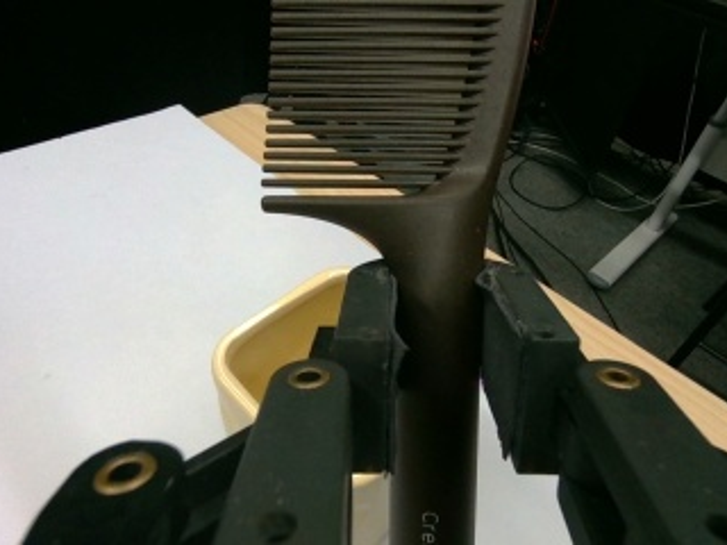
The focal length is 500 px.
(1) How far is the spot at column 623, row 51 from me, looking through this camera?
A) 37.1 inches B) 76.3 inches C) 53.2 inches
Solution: C) 53.2 inches
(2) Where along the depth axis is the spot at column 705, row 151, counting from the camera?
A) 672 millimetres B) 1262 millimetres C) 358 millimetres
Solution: B) 1262 millimetres
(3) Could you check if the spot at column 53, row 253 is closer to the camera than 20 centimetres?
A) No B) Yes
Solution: A) No
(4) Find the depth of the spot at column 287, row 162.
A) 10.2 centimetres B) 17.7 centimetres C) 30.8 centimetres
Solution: A) 10.2 centimetres
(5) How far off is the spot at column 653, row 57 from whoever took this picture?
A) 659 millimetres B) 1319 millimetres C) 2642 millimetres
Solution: B) 1319 millimetres
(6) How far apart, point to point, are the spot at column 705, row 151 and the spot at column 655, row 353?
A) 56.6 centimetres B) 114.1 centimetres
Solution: A) 56.6 centimetres
